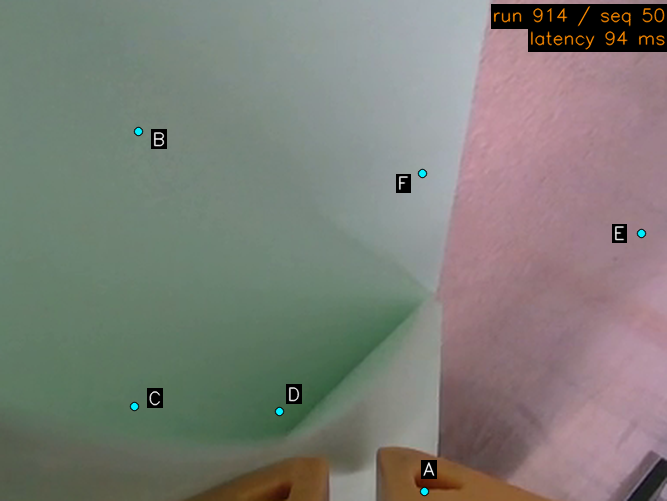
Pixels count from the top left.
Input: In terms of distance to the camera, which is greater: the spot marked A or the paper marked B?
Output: spot marked A
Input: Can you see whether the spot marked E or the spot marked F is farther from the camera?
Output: spot marked E
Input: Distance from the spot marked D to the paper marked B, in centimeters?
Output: 4.4
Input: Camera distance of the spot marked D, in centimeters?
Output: 8.4
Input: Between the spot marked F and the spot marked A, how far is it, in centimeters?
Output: 3.7
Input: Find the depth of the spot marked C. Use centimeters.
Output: 6.5
